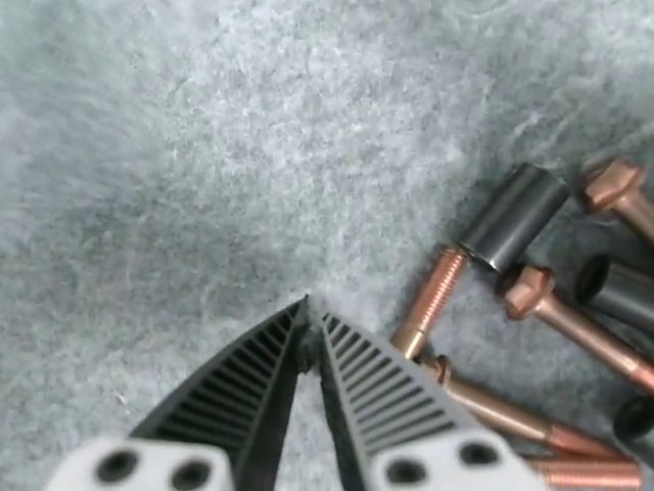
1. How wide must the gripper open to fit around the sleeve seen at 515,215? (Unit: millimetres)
17 millimetres
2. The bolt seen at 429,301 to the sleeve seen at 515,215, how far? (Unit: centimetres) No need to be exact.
4 centimetres
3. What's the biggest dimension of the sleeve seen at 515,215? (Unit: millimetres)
34 millimetres
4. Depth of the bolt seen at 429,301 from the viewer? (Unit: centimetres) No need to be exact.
15 centimetres
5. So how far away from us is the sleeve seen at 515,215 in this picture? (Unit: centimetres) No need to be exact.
14 centimetres
